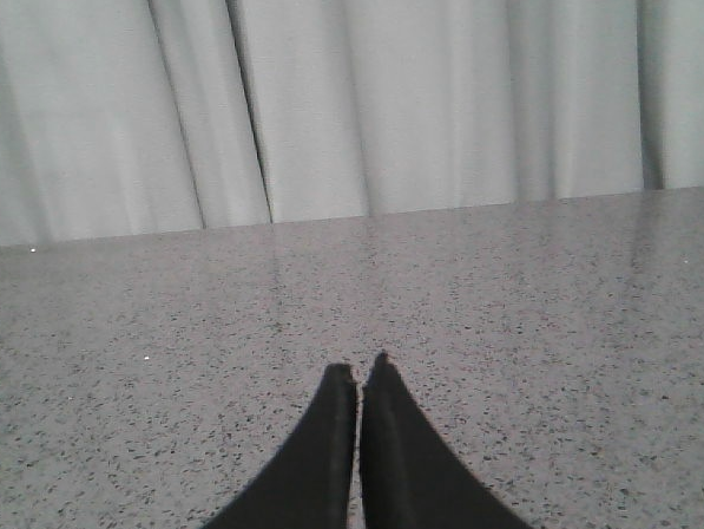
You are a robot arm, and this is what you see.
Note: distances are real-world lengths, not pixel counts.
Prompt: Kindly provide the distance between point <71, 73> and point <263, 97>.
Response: 184mm

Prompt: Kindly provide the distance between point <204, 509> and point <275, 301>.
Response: 198mm

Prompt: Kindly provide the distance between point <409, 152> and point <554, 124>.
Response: 149mm

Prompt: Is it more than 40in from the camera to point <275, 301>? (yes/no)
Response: No

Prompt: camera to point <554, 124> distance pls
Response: 585mm

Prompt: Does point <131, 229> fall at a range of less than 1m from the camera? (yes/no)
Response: Yes

